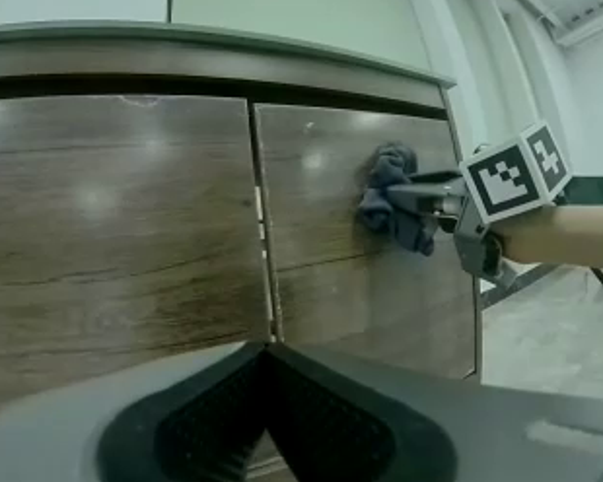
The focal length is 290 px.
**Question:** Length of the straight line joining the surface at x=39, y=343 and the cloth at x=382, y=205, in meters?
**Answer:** About 0.406 m

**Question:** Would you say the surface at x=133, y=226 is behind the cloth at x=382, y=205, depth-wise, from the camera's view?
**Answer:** No

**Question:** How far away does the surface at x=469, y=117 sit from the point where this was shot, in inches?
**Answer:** About 56.9 in

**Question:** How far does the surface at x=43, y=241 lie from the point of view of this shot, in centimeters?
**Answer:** About 21.4 cm

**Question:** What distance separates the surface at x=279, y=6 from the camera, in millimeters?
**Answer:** About 1106 mm

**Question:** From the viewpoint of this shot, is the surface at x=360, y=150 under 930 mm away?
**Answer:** Yes

